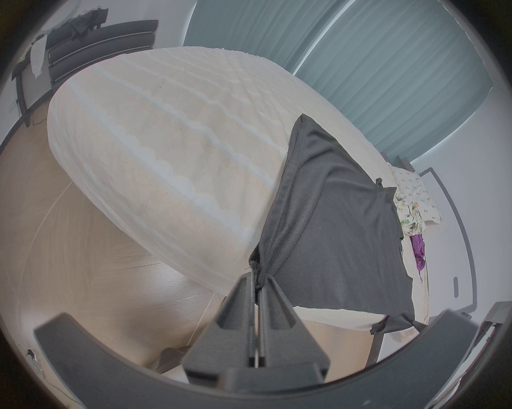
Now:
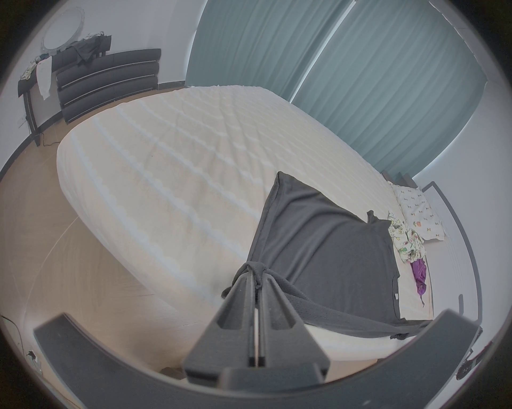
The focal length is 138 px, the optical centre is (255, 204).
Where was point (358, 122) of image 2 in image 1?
[361, 101]
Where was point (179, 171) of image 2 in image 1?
[193, 100]
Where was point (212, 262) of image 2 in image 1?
[237, 186]
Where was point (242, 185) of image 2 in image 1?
[261, 122]
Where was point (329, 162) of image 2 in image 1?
[337, 128]
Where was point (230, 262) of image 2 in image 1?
[259, 190]
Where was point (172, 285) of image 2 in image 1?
[182, 214]
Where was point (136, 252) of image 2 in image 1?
[133, 173]
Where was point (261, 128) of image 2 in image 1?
[271, 85]
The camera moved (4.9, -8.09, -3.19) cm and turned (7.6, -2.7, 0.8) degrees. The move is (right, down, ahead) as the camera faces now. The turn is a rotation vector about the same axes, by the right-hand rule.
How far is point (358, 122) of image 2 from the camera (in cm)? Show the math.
Same point in image 1: (361, 101)
Lens distortion: too large to triangulate
Estimated depth ~ 113.8 cm
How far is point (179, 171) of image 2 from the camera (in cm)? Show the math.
Same point in image 1: (193, 100)
Lens distortion: too large to triangulate
Estimated depth ~ 23.9 cm
